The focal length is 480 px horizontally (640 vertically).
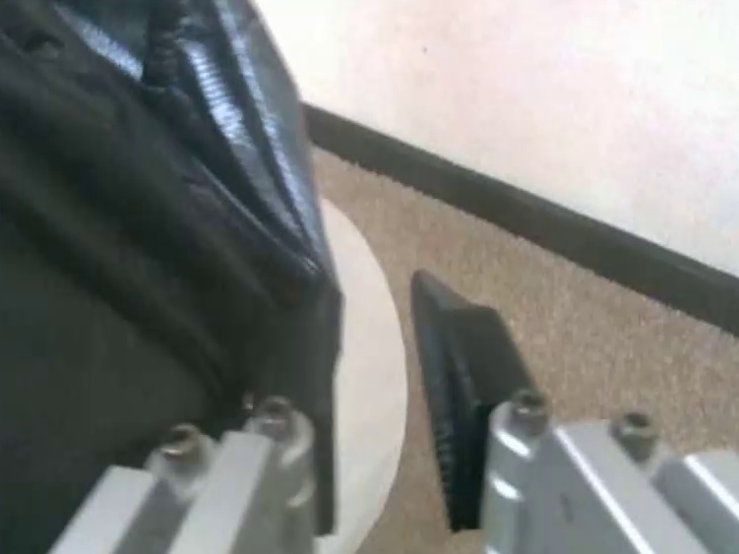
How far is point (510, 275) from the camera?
1.903 feet

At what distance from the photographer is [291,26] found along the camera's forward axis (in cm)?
62.6

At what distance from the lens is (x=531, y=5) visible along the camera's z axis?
17.27 inches

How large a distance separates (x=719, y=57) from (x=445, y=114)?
0.260 m

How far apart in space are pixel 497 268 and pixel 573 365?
0.121 m

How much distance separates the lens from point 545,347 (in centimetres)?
53.1

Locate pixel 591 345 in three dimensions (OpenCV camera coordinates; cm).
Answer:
(23.5, 5.5, 52.6)

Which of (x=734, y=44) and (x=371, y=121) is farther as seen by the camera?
(x=371, y=121)

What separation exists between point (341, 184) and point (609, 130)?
0.352 meters

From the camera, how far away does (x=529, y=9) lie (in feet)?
1.446

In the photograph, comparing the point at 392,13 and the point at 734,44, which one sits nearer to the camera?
the point at 734,44

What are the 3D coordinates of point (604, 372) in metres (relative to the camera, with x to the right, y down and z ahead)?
(0.242, 0.075, 0.513)

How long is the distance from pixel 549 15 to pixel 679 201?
0.185 m

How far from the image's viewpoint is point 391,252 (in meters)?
0.639

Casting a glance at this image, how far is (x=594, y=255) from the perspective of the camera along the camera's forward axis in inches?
21.92

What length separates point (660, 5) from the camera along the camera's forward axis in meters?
0.383
